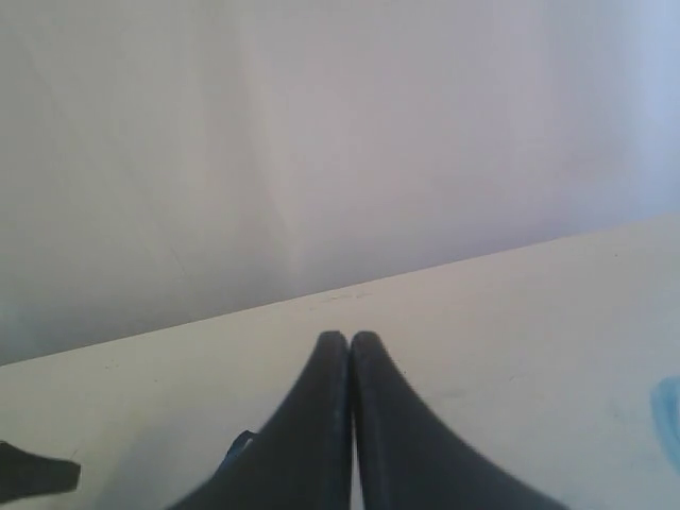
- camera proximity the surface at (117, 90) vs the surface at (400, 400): the surface at (400, 400)
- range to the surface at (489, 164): 0.721 m
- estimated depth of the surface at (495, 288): 0.632 m
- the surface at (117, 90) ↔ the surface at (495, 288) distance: 0.587 m
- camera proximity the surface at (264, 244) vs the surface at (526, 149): the surface at (526, 149)
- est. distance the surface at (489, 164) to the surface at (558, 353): 0.303 m
